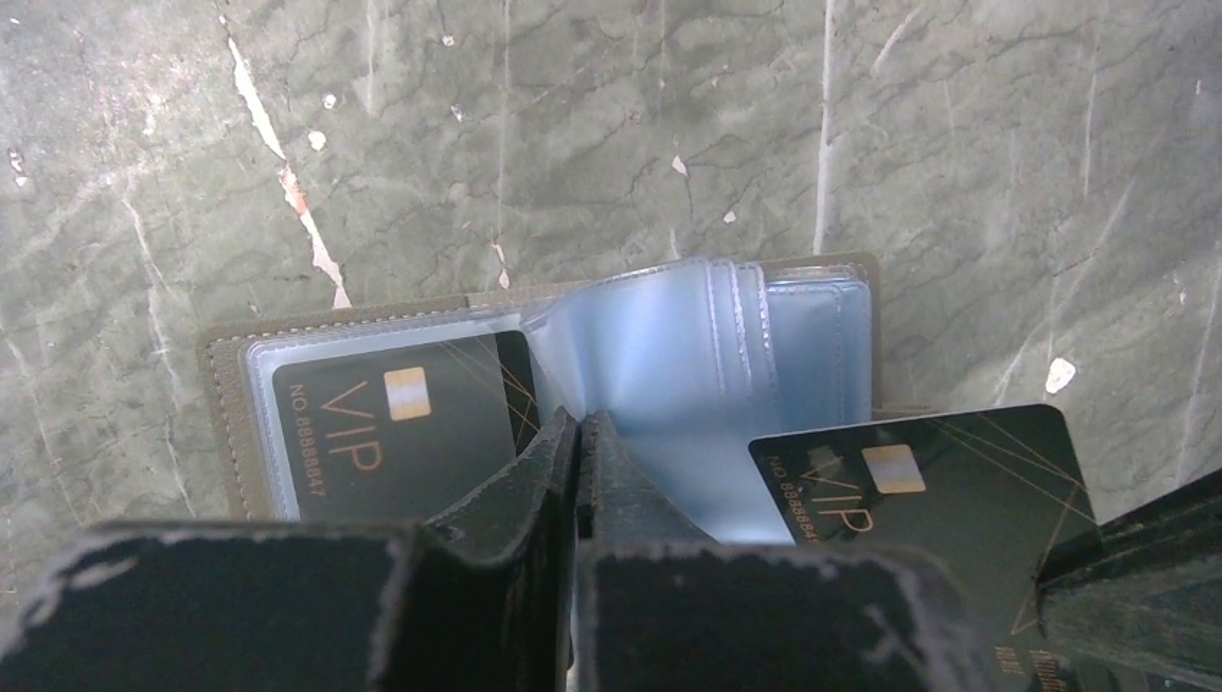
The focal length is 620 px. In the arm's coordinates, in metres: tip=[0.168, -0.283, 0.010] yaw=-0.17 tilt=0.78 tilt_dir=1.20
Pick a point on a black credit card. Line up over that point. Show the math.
Black credit card: at (409, 418)
Where the gripper would land: (580, 417)
Gap right in the picture ≈ -0.041 m
Gap up in the picture ≈ 0.000 m
Picture right, in the arm's axes = (cos(yaw), sin(yaw)) = (cos(-0.17), sin(-0.17)) = (0.986, -0.169)
Picture up, in the arm's axes = (-sin(yaw), cos(yaw)) = (0.169, 0.986)
Move = gap right × picture right + gap up × picture up = -0.041 × (0.986, -0.169) + 0.000 × (0.169, 0.986) = (-0.040, 0.007) m
New position = tip + move = (0.168, -0.283) + (-0.040, 0.007) = (0.128, -0.276) m
Distance to move = √((-0.040)² + 0.007²) = 0.041 m
Already lined up (within 0.02 m)? 0.041 ≥ 0.02, so no
